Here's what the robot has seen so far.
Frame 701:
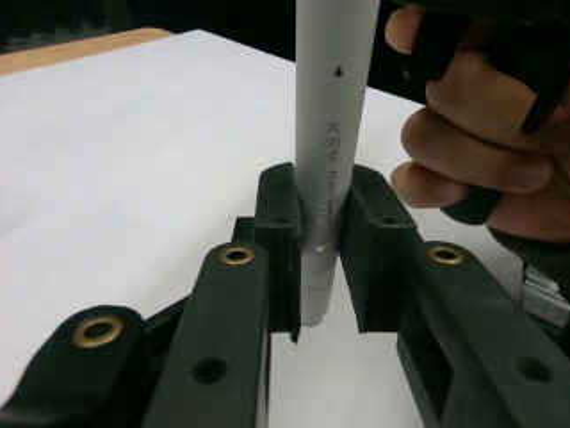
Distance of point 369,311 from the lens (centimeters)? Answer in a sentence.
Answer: Point 369,311 sits about 9 cm away.
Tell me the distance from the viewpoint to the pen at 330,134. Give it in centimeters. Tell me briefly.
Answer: 9 cm.
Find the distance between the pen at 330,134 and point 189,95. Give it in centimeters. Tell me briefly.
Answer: 37 cm or so.
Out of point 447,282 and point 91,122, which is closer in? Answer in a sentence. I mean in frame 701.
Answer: It looks like point 447,282 is nearer.
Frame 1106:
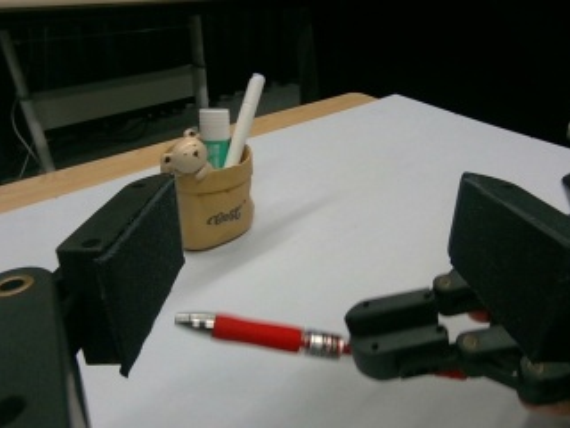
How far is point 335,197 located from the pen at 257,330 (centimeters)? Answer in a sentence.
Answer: The distance is about 28 cm.
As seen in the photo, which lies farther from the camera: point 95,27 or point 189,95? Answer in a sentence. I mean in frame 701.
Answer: Point 95,27 is further.
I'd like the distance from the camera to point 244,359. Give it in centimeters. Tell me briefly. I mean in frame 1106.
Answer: Roughly 25 cm.
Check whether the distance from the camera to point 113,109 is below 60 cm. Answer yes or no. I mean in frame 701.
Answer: yes
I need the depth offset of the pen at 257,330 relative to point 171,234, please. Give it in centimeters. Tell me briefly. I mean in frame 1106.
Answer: 6 cm behind.
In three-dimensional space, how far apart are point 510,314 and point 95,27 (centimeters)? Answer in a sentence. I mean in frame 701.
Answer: I'd say 282 cm.
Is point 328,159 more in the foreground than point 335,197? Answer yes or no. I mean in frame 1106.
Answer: no
